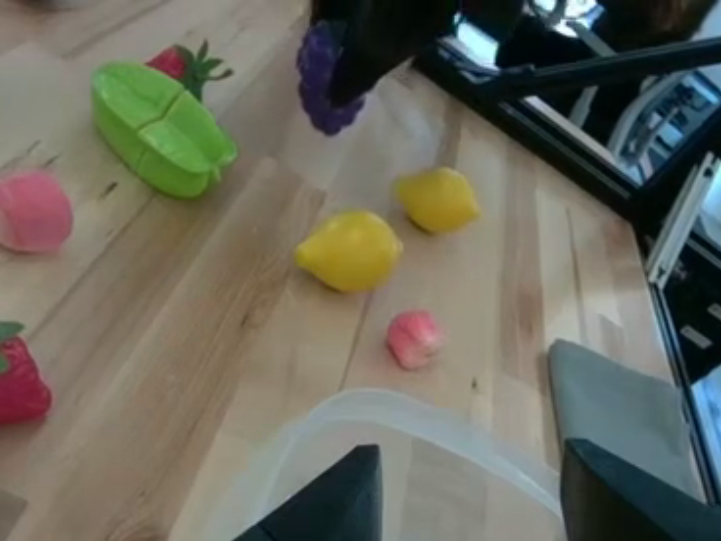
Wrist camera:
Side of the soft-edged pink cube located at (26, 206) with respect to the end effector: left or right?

Left

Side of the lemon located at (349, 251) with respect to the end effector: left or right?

Left

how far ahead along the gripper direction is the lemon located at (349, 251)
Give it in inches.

~8.9 inches

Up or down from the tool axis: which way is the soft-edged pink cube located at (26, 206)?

Up

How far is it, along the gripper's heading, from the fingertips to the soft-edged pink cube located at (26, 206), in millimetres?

~148 millimetres

